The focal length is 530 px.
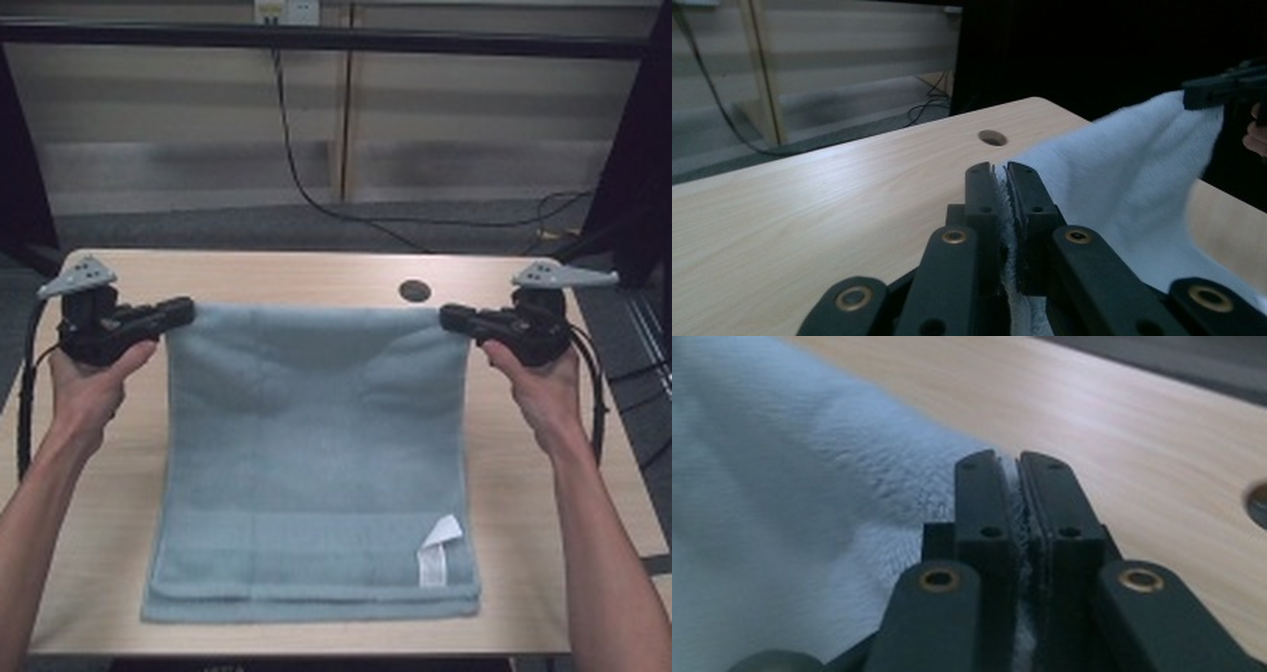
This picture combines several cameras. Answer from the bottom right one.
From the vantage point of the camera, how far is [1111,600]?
6.7cm

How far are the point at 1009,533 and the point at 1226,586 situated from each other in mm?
237

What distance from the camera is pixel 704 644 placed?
0.290 meters

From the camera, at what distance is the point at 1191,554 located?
0.966ft

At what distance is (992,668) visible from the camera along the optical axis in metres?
0.084

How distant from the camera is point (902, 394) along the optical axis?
0.465 metres

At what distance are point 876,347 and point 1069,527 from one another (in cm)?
50.4

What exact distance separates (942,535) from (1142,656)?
0.040m

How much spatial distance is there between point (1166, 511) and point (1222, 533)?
0.033m

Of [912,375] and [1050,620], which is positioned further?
[912,375]

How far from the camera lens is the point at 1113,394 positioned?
1.350 feet

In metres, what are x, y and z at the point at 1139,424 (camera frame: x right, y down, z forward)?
(0.124, -0.058, 0.380)

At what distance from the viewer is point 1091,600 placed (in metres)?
0.077

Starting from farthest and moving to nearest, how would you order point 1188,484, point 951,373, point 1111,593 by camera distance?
point 951,373
point 1188,484
point 1111,593

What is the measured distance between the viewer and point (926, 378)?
0.479m

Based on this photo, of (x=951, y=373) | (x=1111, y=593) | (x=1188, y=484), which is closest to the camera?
(x=1111, y=593)

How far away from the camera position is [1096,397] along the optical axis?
1.350ft

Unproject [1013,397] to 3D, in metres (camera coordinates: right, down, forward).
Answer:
(0.037, -0.089, 0.431)

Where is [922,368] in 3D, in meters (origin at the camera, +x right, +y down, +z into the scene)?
(-0.045, -0.129, 0.492)

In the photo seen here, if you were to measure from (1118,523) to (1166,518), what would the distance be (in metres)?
0.028

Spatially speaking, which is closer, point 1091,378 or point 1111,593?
point 1111,593

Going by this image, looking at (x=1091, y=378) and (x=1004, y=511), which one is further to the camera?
(x=1091, y=378)

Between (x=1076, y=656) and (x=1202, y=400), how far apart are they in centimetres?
35.9
